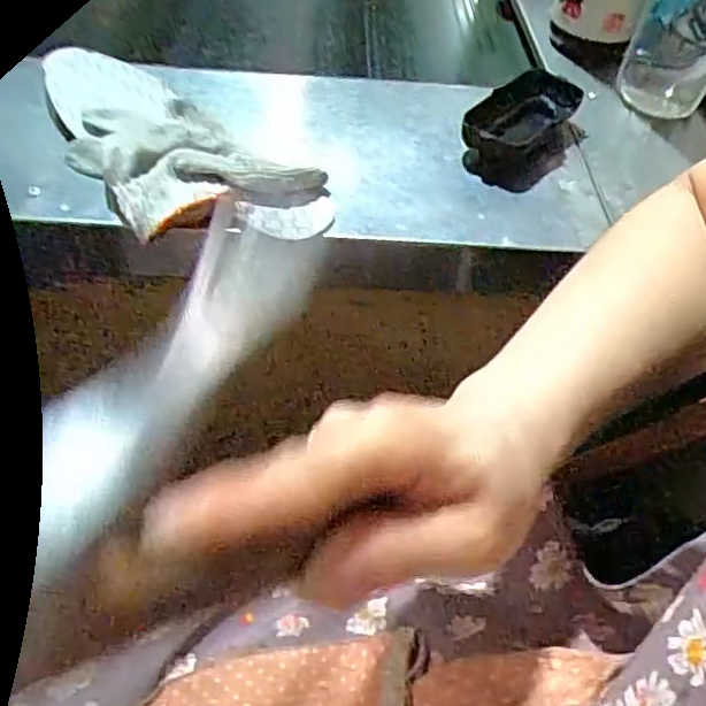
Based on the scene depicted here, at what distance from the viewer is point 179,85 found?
519mm

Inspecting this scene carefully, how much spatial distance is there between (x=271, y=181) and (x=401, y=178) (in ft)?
0.326

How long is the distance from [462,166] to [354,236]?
0.382 feet

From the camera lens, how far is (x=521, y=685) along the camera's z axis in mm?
249

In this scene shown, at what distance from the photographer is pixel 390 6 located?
933 mm

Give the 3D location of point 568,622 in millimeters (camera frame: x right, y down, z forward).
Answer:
(94, 118, 298)

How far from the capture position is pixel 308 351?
0.489 meters

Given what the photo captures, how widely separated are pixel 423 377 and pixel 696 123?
0.319 meters

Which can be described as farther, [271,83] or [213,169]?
[271,83]

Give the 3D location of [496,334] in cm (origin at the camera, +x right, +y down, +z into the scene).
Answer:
(10.2, -1.3, 48.4)

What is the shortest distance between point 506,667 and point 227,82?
0.460 meters

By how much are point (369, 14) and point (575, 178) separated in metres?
0.662

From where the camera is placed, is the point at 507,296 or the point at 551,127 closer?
the point at 507,296

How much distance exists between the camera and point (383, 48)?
3.483 ft

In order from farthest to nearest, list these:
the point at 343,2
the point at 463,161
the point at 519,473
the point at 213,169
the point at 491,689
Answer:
the point at 343,2, the point at 463,161, the point at 213,169, the point at 491,689, the point at 519,473

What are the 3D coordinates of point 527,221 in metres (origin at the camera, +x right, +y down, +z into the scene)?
(0.118, -0.089, 0.460)

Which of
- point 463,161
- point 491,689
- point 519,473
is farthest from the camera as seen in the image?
point 463,161

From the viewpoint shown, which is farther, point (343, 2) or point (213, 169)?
point (343, 2)

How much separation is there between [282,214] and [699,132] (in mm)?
374

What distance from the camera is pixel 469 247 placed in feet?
1.439

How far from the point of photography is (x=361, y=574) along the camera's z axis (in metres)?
0.189

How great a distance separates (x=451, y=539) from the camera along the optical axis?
202 millimetres

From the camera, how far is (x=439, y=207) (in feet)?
1.520
